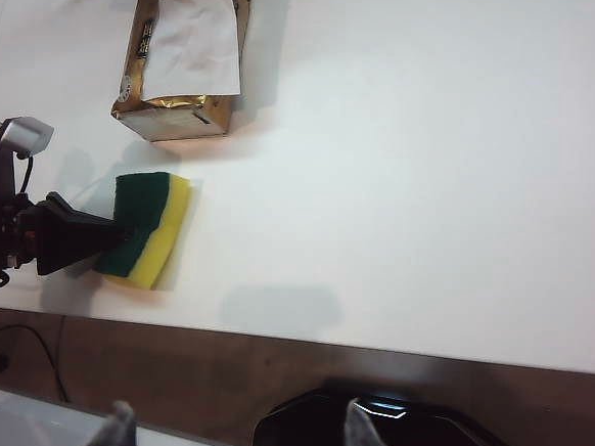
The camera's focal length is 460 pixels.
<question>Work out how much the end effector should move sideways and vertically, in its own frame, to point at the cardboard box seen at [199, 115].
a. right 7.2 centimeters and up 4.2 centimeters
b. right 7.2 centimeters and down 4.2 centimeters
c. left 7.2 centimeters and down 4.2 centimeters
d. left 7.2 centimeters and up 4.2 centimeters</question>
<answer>c.</answer>
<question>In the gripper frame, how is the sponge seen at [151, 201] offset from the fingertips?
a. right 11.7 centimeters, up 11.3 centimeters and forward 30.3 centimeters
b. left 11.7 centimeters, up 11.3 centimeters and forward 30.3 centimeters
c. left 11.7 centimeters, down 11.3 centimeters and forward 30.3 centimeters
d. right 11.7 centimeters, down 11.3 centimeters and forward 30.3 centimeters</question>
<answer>c.</answer>
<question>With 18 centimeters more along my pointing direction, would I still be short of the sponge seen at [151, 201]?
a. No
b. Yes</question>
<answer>b.</answer>
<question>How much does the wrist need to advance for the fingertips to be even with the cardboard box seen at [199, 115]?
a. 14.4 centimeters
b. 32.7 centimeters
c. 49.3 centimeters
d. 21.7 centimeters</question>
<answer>b.</answer>
